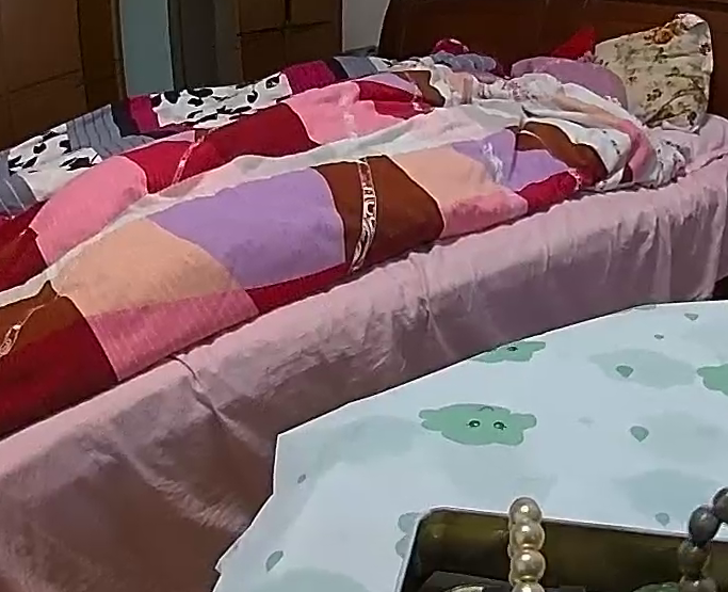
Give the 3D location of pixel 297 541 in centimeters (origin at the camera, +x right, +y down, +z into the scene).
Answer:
(-3.6, 11.9, 31.1)

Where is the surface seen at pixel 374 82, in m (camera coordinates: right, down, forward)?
(0.005, -0.496, 1.476)

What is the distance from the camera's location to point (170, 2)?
12.079 ft

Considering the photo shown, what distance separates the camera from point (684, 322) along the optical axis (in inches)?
18.19

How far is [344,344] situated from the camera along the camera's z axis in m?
0.894

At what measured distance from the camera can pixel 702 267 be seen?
4.503ft

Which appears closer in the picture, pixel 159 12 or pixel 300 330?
pixel 300 330

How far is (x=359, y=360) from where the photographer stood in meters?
0.903

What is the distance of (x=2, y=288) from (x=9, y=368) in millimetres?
267

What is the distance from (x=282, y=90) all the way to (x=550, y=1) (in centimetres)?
98.3

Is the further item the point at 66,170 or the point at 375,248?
the point at 66,170

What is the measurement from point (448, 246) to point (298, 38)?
2.816m

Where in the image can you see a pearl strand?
(527, 546)

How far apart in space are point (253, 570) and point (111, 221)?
80.9cm

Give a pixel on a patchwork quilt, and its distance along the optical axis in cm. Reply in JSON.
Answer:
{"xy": [221, 237], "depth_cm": 88.9}

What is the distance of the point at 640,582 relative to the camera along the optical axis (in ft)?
0.804

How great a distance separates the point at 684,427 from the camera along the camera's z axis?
358 millimetres

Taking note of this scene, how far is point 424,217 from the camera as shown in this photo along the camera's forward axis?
41.21 inches
